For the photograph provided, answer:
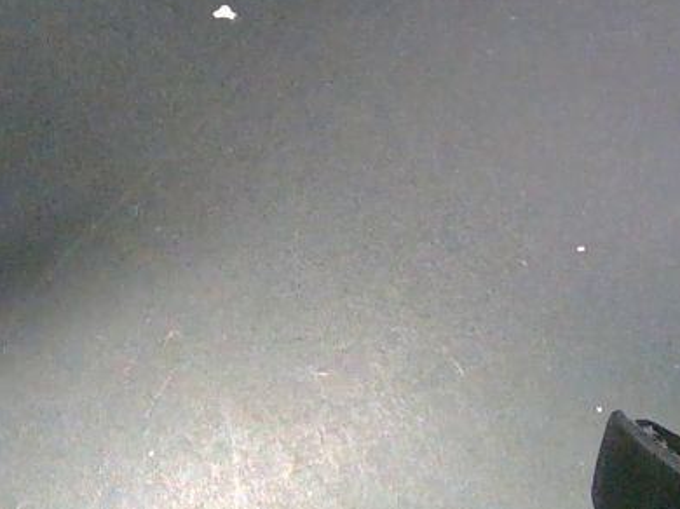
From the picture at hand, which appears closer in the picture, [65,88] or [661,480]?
[661,480]

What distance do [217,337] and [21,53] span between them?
0.310 ft

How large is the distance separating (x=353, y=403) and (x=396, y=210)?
0.209 ft

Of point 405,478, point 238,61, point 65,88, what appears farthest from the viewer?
point 405,478

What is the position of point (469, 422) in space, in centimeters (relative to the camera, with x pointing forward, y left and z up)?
(23.9, -4.3, -5.6)

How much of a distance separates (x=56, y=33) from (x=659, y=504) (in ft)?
0.56

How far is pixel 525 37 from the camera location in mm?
262

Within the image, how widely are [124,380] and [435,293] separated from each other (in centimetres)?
10.6

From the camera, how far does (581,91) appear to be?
27.5 centimetres

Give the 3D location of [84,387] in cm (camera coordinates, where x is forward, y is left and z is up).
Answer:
(17.8, 6.7, -3.5)

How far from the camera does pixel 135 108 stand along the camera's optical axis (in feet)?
0.61

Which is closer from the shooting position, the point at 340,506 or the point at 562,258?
the point at 340,506

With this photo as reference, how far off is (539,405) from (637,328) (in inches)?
2.31

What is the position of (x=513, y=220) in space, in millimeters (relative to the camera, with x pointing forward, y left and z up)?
(253, -62, 13)

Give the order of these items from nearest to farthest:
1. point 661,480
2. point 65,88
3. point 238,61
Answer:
point 661,480 < point 65,88 < point 238,61

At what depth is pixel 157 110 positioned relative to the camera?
0.625ft

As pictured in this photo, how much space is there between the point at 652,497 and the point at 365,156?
0.15 metres

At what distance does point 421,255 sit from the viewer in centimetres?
23.3

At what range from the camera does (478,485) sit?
0.786 feet

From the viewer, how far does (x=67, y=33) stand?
179 millimetres

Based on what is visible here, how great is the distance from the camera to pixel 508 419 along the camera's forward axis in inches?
9.73

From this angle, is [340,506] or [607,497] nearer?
[607,497]

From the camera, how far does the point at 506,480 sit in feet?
0.81
